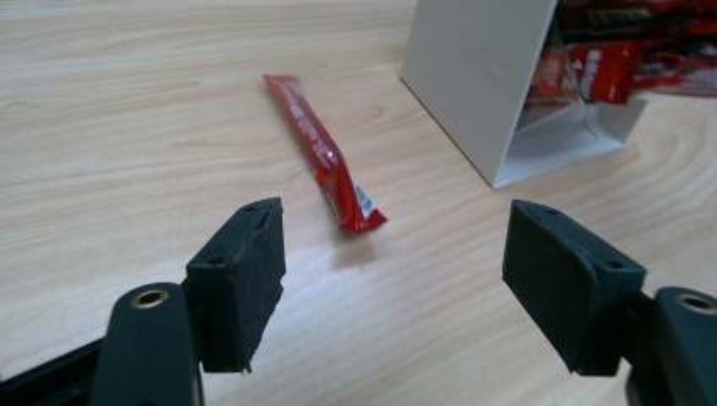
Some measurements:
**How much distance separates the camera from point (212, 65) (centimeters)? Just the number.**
27.1

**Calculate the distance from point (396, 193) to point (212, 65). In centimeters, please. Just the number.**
17.1

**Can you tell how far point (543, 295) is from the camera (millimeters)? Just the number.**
84

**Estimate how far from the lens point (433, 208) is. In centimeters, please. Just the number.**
21.8

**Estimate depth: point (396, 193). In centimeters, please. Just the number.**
22.1

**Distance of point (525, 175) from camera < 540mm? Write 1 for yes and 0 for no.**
1

